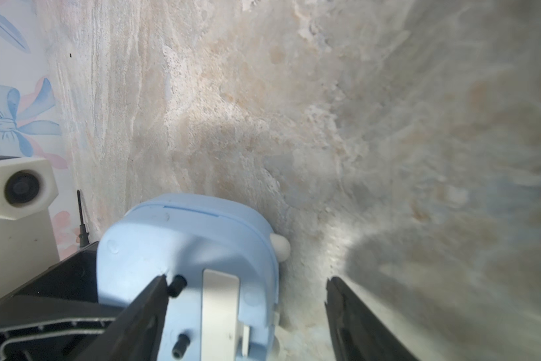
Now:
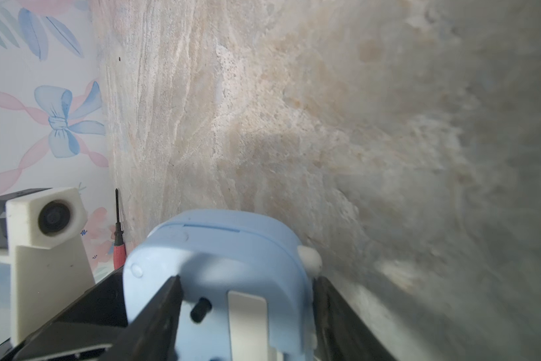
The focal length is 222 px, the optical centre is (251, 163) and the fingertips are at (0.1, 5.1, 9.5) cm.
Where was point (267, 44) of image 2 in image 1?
[204, 46]
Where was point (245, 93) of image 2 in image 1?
[190, 90]
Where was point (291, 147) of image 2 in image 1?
[229, 136]
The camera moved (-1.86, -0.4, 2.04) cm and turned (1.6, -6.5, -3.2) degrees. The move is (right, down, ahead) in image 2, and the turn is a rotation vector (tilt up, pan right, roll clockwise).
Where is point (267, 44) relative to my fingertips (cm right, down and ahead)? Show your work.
Match in image 1: (204, 46)
Lens distortion: small
With the camera's turn undone = (204, 46) rotated by (-1.6, 6.5, 3.2) degrees = (236, 54)
Parallax in x = 236 - 267 = -31 px
Pixels from centre = 236 - 251 = -15 px
Depth = (focal length * move right - pixels from centre * move ahead) / parallax = (222 * (-1.86) - (-15) * 2.04) / (-31) = (-412.92 - (-30.6)) / (-31) = -382.32 / (-31) = 12.3 cm
Right of the camera ~ 0.9 cm
Down from the camera ~ -6.2 cm
From the fingertips = (right, down, depth) - fingertips = (0.9, -6.2, 12.3) - (0.1, 5.1, 9.5) = (0.8, -11.3, 2.8) cm
Is that point where the fingertips would close? no
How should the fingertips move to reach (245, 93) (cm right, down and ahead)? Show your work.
Match in image 1: (190, 90)
Lens distortion: small
With the camera's turn undone = (190, 90) rotated by (-1.6, 6.5, 3.2) degrees = (221, 96)
Parallax in x = 221 - 245 = -24 px
Pixels from centre = 221 - 251 = -30 px
Depth = (focal length * move right - pixels from centre * move ahead) / parallax = (222 * (-1.86) - (-30) * 2.04) / (-24) = (-412.92 - (-61.2)) / (-24) = -351.72 / (-24) = 14.7 cm
Right of the camera ~ -0.4 cm
Down from the camera ~ -4.3 cm
From the fingertips = (right, down, depth) - fingertips = (-0.4, -4.3, 14.7) - (0.1, 5.1, 9.5) = (-0.5, -9.4, 5.2) cm
Is that point where the fingertips would close? no
